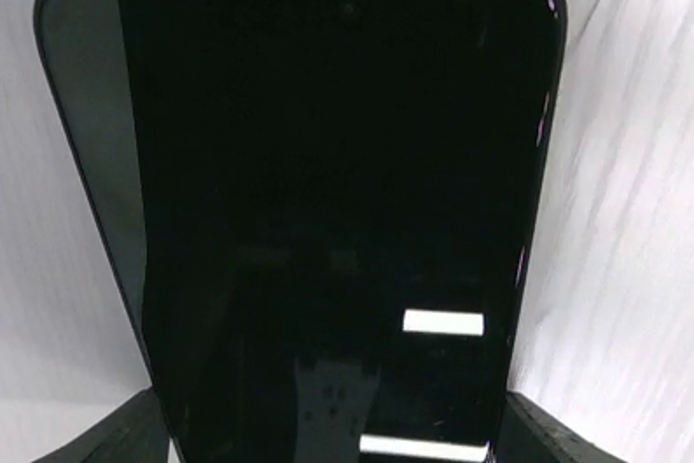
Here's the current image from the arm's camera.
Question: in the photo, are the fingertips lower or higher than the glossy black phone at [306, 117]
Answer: lower

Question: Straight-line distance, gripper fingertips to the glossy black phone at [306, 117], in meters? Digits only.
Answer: 0.070

